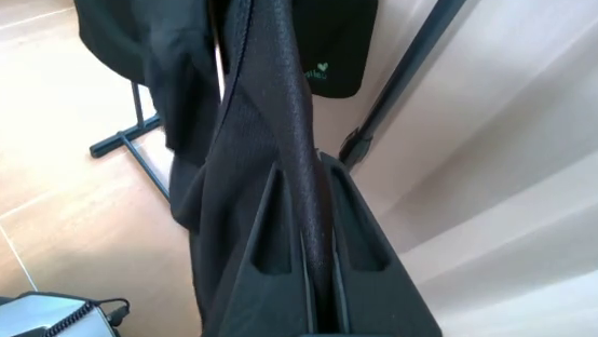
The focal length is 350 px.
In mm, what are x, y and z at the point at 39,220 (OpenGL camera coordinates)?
(-832, -168, -1061)

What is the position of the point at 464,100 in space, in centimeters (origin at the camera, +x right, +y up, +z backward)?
(28.7, 11.7, -62.3)

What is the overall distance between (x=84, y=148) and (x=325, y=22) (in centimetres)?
103.2

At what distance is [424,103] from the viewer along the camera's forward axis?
2.197 ft

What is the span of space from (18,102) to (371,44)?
1.298 m

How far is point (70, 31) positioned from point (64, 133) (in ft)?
1.741

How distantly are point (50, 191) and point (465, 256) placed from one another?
1252 millimetres

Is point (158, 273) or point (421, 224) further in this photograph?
point (158, 273)

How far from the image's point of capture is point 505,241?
0.696 meters

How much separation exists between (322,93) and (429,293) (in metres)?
0.600

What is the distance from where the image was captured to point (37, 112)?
1236 mm

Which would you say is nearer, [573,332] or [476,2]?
[476,2]

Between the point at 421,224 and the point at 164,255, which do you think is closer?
the point at 421,224

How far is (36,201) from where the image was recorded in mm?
1087

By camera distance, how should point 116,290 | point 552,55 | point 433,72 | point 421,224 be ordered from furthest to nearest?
point 116,290 > point 421,224 > point 433,72 > point 552,55

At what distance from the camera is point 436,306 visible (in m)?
0.927

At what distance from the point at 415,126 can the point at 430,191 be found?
159 mm

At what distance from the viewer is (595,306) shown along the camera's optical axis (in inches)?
24.24

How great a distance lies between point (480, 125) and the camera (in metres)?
0.635

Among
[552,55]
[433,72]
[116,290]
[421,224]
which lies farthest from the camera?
[116,290]

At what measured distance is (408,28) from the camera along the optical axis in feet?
2.115

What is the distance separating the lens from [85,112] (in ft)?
4.212

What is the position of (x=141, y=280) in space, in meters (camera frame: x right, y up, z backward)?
(-0.494, -0.351, -1.059)
